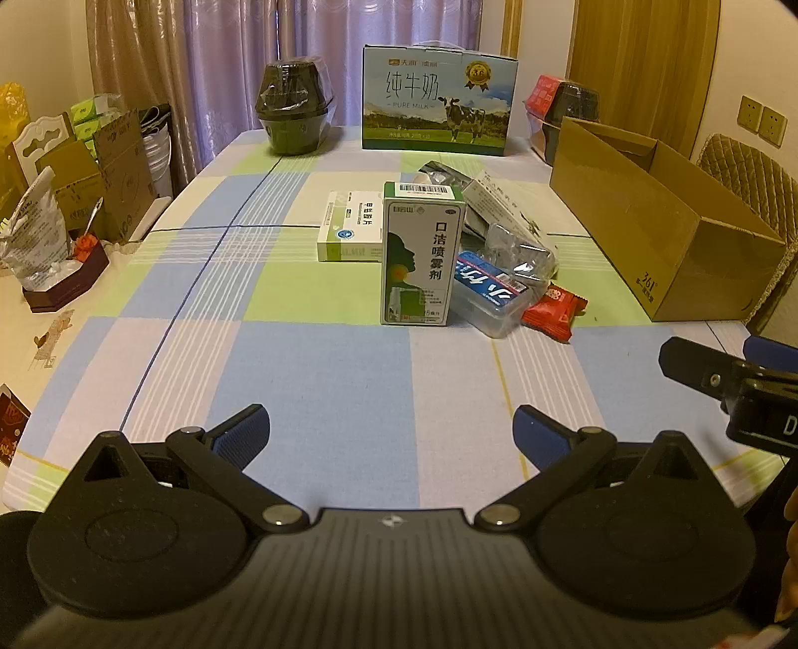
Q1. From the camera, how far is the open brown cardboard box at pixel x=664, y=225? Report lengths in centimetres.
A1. Looks like 29.8 cm.

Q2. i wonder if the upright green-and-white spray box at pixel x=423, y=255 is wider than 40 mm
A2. Yes

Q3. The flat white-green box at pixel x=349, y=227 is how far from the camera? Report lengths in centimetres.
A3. It's 37.5 cm away.

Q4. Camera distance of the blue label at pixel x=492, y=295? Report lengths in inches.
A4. I'd say 11.8 in.

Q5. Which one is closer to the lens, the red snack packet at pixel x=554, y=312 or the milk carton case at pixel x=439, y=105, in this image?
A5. It looks like the red snack packet is nearer.

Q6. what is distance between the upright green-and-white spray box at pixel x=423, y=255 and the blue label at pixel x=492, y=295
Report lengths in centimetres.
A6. It's about 7.3 cm.

